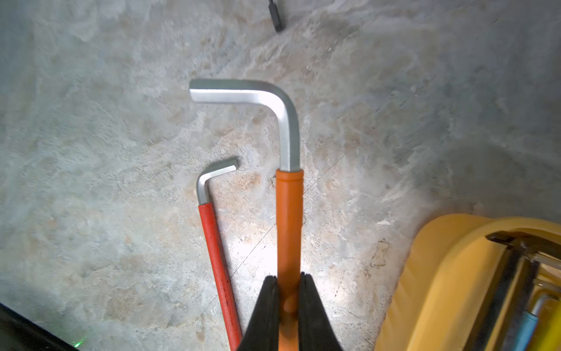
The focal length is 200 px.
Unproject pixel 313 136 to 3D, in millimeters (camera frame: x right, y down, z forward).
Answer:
(32, -35, 201)

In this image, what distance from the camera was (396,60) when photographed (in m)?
0.186

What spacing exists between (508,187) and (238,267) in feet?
0.880

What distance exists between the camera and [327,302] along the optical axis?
0.660ft

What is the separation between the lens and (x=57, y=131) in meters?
0.249

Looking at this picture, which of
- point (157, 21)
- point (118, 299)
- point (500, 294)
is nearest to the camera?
point (500, 294)

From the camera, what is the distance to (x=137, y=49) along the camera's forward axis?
0.744 ft

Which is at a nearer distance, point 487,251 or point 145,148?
point 487,251

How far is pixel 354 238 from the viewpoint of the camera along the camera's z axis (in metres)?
0.195

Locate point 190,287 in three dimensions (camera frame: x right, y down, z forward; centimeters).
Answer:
(-10.6, 12.2, 22.8)

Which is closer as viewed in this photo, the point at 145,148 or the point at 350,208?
the point at 350,208

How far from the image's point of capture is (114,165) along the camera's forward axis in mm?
238

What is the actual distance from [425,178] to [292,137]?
171mm

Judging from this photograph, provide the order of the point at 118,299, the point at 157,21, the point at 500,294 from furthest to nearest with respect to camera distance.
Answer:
the point at 118,299 > the point at 157,21 > the point at 500,294

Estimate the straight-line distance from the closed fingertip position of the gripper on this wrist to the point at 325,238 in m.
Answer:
0.115

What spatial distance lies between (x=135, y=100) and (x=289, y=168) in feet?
0.803

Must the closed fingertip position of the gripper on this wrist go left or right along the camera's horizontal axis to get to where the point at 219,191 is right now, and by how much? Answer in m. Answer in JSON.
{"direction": "left", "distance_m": 0.070}

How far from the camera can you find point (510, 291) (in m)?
0.167

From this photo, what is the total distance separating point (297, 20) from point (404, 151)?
0.161 m

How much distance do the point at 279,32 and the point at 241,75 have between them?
2.19 inches

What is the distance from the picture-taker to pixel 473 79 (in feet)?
0.583

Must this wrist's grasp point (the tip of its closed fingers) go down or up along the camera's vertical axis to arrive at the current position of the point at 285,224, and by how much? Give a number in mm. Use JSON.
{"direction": "up", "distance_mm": 32}

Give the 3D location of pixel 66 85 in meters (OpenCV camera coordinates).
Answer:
(-0.268, -0.102, 0.244)

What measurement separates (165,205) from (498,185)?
33.5 cm

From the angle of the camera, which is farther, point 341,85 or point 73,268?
point 73,268

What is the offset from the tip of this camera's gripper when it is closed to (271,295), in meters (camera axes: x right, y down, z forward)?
(-0.005, -0.005, -0.016)

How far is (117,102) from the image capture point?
0.234 meters
